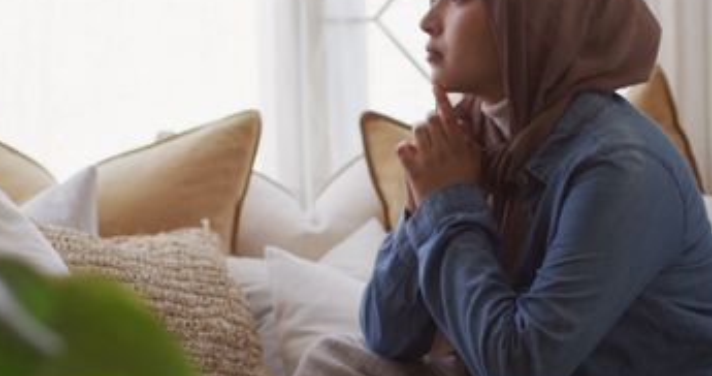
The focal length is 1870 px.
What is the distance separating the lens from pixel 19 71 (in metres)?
3.36

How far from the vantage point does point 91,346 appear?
1.54 feet

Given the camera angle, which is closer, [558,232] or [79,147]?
[558,232]

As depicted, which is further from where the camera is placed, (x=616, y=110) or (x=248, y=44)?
(x=248, y=44)

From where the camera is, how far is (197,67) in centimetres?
357

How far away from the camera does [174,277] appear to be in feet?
8.99

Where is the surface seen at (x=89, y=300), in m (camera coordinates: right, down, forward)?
(-0.07, 0.03, 0.48)

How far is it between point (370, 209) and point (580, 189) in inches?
42.6

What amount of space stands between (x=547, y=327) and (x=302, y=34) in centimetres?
143

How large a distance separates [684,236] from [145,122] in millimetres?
1347

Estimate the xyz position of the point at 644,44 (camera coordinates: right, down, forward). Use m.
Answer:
(0.41, -0.20, 2.66)

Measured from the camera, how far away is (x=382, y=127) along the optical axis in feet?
11.2

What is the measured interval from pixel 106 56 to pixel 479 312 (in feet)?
4.29

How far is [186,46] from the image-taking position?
3562mm

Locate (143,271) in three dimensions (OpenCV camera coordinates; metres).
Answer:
(-0.31, 0.12, 2.71)

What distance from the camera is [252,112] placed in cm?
329

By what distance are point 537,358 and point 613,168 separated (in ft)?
0.88

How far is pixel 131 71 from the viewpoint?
3.50 metres

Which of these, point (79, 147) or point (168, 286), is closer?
point (168, 286)

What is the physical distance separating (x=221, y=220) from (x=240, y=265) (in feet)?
0.35

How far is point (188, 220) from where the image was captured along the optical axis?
316cm
